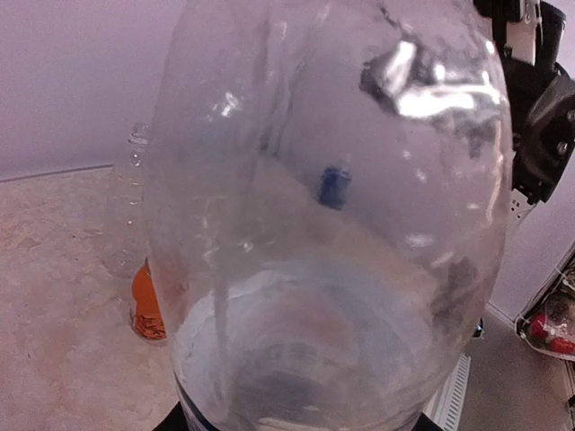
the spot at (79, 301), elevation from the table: 0.0 cm
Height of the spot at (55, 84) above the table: 17.5 cm
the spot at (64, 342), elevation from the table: 0.0 cm
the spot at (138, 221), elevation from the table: 9.2 cm
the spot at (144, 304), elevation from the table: 6.4 cm
